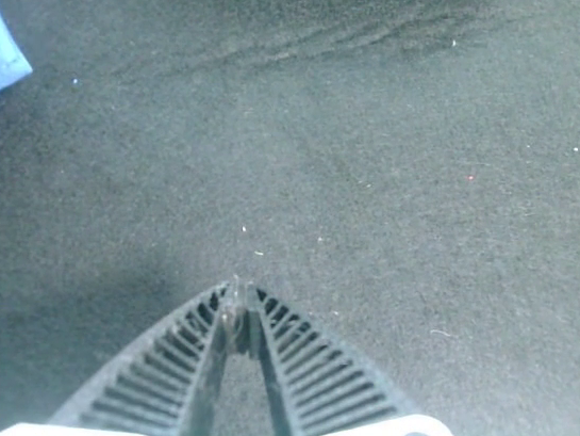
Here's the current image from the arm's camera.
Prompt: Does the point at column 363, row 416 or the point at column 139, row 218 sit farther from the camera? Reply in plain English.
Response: The point at column 139, row 218 sits farther back.

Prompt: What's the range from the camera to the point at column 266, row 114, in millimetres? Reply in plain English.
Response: 179 millimetres from the camera.

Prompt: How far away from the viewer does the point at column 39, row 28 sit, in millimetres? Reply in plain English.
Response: It's roughly 175 millimetres from the lens.

